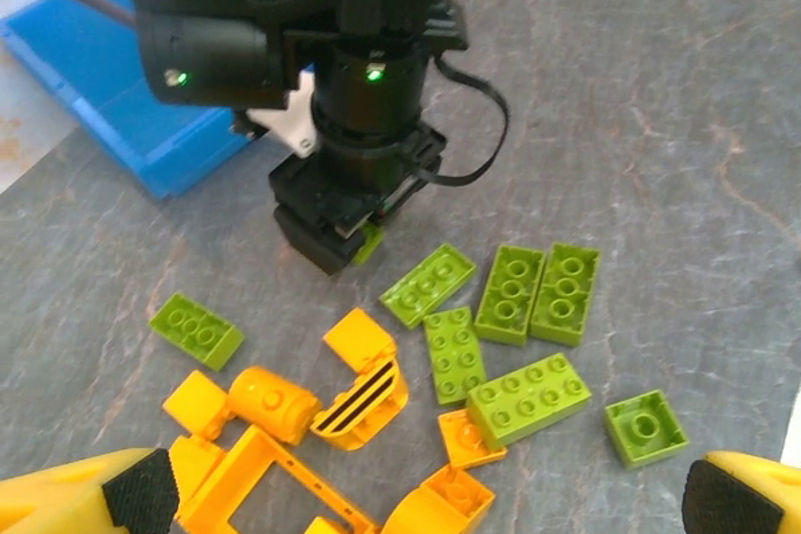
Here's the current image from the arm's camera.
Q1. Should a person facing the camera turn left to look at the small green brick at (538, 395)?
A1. yes

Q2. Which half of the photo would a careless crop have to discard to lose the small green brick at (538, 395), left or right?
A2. right

